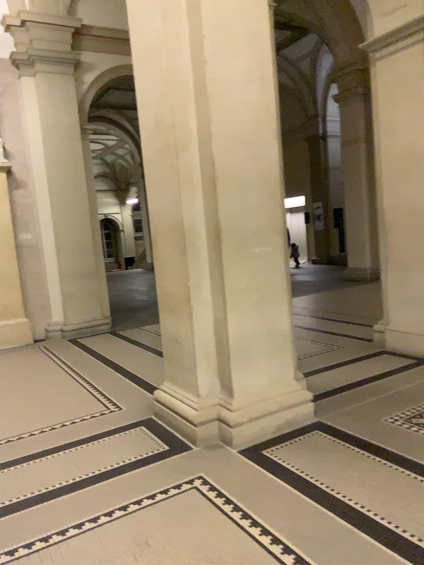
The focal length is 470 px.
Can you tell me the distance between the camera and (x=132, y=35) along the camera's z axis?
3174mm

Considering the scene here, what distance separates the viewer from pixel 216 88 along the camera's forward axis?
2986 millimetres

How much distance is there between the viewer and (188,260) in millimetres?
3152

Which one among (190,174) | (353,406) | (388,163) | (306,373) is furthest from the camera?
(388,163)

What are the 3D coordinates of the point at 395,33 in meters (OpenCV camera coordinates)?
(1.74, -2.30, 4.42)

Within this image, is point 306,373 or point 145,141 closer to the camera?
point 145,141

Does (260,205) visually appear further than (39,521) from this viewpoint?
Yes

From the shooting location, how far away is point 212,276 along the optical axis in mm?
3162

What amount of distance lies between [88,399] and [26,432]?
0.71 meters

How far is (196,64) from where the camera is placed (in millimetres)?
3031

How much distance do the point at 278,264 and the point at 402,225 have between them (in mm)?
2061

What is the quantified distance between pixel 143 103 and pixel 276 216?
121 cm

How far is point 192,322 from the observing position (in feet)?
10.5

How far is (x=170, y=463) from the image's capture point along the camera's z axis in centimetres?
290

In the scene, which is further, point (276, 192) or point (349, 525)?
point (276, 192)

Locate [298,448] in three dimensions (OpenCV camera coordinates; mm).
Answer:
(550, 1085, 2951)

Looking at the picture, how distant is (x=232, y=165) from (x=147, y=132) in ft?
2.19

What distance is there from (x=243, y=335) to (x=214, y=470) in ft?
2.85

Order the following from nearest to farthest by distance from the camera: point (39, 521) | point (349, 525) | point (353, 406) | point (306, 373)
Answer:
point (349, 525)
point (39, 521)
point (353, 406)
point (306, 373)

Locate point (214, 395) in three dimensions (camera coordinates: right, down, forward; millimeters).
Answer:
(22, 826, 3250)

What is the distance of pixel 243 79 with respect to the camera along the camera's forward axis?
3072 mm

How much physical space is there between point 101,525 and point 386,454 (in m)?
1.66

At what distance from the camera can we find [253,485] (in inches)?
101
